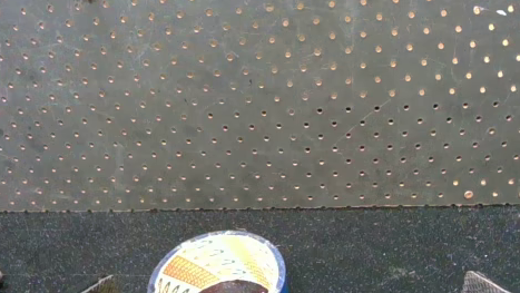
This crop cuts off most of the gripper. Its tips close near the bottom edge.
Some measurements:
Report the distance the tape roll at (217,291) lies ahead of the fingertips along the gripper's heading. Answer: 13.7 cm.
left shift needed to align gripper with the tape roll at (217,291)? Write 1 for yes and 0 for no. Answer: 1
